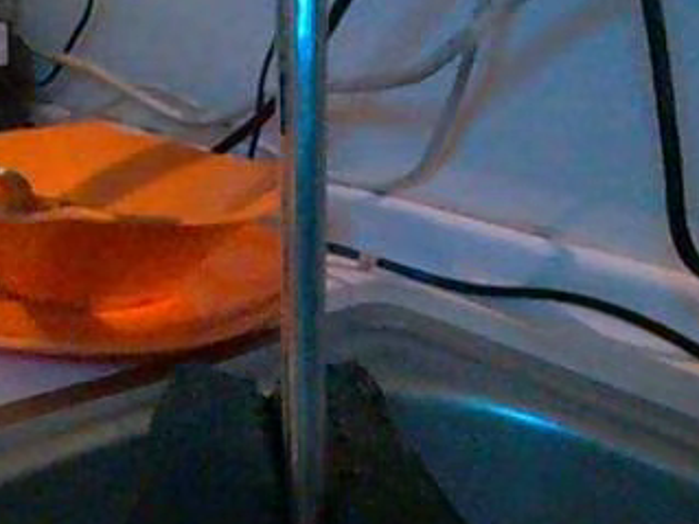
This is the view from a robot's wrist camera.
Tell me if the point at (259, 117) is beyond 60 cm from the camera. Answer in JSON. -> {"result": false}
Tell me if the point at (594, 378) is beyond 21 cm from the camera. Answer in JSON. -> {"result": true}
Tell me if the point at (428, 231) is beyond 100 cm from the camera. Answer in JSON. -> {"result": false}
Tell me if the point at (537, 356) is beyond 100 cm from the camera. Answer in JSON. -> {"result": false}
Tell me if the point at (463, 172) is beyond 30 cm from the camera. Answer in JSON. -> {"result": true}
Tell me if the point at (292, 500) is beyond 10 cm from the camera. Answer in JSON. -> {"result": false}
